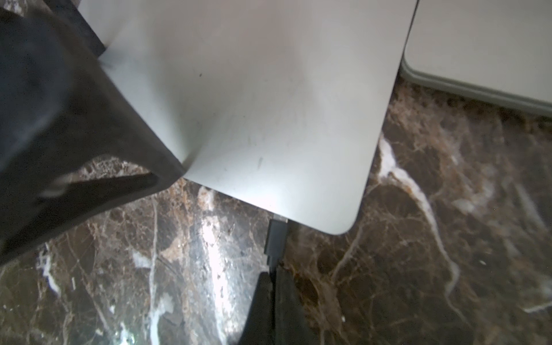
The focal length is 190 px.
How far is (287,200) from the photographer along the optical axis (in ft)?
0.31

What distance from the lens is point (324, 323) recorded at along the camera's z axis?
97 millimetres

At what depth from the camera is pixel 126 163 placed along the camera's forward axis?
128 millimetres

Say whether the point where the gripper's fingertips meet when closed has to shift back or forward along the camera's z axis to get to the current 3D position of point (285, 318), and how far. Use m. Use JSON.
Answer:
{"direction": "back", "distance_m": 0.030}

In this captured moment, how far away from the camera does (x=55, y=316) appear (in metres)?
0.12

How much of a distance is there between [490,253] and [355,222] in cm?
6.0

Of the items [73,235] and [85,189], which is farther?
[73,235]

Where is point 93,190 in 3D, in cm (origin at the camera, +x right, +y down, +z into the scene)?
(-6.7, 0.7, 7.2)

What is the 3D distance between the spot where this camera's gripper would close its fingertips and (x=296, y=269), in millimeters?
13

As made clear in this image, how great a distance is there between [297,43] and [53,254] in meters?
0.20

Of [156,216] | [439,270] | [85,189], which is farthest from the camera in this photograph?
[156,216]

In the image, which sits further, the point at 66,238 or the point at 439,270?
the point at 66,238

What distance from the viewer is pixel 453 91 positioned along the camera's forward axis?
0.10 metres

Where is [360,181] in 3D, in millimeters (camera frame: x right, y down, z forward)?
(41, 4, 93)

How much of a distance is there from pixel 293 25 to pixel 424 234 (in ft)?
0.39

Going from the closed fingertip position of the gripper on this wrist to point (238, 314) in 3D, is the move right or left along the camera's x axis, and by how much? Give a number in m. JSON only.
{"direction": "left", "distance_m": 0.020}

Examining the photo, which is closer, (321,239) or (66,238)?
(321,239)

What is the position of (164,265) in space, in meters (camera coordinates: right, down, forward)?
(-0.066, 0.052, 0.115)

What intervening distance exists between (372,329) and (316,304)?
0.091 feet

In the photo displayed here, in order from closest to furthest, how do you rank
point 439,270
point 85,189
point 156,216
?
1. point 85,189
2. point 439,270
3. point 156,216

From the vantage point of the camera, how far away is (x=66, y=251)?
0.423ft

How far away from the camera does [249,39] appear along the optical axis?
10.4cm

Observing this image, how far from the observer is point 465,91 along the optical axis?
0.304 feet

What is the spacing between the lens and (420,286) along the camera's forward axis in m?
0.09

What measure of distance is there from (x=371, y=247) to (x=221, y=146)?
90 mm

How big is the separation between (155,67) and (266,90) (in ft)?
0.23

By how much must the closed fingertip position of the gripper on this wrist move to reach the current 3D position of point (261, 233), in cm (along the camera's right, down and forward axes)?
(-0.8, -1.9, 1.2)
